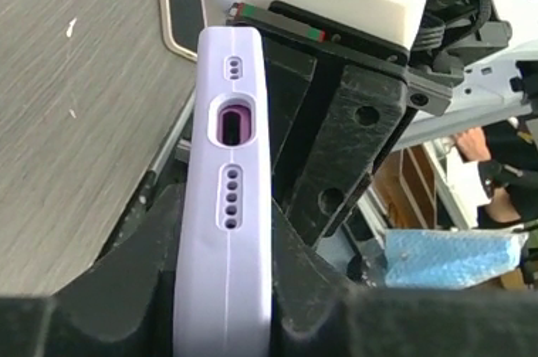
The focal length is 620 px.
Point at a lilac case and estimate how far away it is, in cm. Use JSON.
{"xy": [223, 265], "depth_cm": 8.4}
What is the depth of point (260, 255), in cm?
8.5
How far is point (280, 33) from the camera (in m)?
0.194
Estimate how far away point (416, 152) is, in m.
1.310
